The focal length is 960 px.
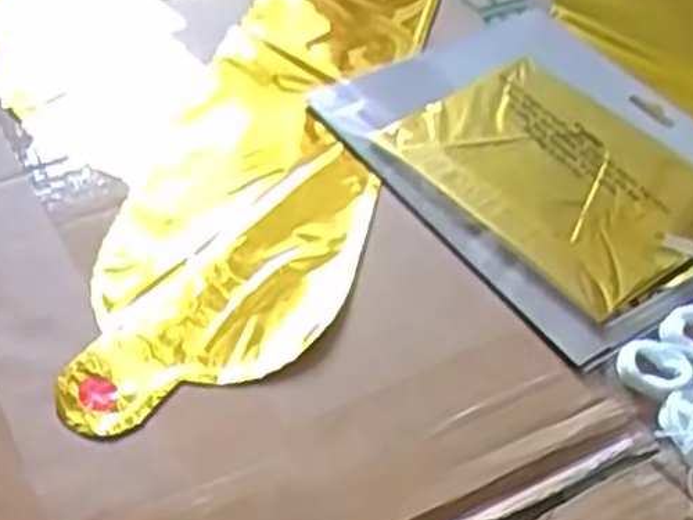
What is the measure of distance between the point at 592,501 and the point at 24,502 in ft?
0.68

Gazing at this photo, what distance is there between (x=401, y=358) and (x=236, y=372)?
68mm

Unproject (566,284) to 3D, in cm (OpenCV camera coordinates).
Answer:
(9.6, 1.1, 42.6)

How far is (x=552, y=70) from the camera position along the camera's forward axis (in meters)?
0.56

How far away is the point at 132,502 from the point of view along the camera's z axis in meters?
0.33

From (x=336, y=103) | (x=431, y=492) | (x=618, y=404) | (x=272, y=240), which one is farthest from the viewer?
(x=336, y=103)

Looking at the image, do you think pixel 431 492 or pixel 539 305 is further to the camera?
pixel 539 305

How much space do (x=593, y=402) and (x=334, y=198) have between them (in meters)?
0.15

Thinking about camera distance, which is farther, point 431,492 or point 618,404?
point 618,404

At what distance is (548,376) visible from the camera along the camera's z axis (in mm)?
394

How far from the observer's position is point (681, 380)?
0.39 m

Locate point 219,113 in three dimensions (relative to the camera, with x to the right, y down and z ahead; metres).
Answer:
(-0.073, -0.084, 0.557)

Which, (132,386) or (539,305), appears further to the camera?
(539,305)

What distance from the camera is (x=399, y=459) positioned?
35.7 cm

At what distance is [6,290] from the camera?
39.0 centimetres

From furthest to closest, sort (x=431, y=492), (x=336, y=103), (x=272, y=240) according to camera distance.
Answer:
(x=336, y=103) > (x=272, y=240) > (x=431, y=492)

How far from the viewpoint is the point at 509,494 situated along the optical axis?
1.167 ft

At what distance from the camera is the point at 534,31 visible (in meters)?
0.59

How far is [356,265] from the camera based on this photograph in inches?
16.83

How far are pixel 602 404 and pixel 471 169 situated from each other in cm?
14.1

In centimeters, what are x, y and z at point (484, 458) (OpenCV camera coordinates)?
(5.2, 7.6, 36.5)

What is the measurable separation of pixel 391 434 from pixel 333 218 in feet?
0.38

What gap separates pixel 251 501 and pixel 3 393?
4.17 inches
